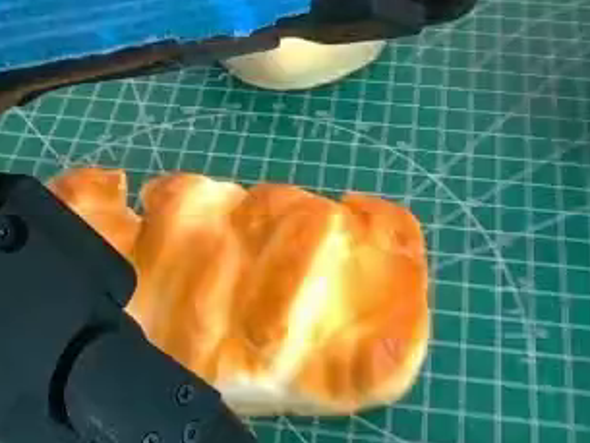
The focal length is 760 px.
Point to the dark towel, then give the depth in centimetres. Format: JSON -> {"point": null, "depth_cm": null}
